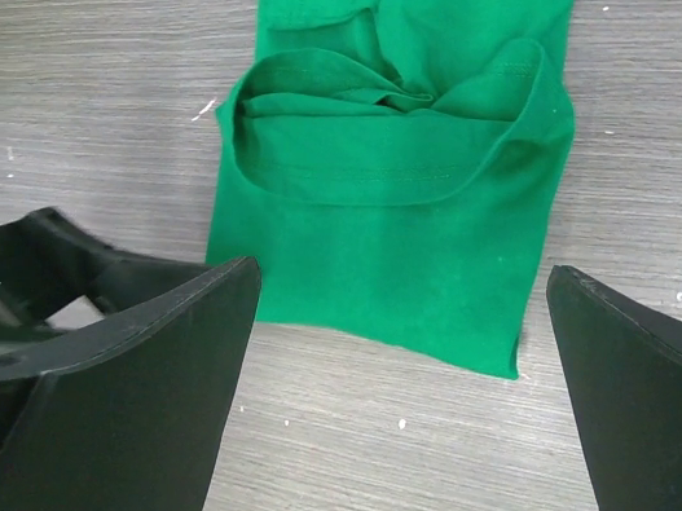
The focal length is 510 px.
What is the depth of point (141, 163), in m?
0.356
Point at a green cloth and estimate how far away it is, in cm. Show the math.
Pixel: (397, 124)
Opposite edges: (218, 119), (569, 143)
Size in pixels = √((569 − 218)² + (143 − 119)²) = 352 px
Physical size ≈ 20.0 cm
Distance = focal length × physical size ÷ size in pixels = 510 × 20.0 ÷ 352 = 29.0 cm
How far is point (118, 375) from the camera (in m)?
0.079
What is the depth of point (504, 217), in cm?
25.8
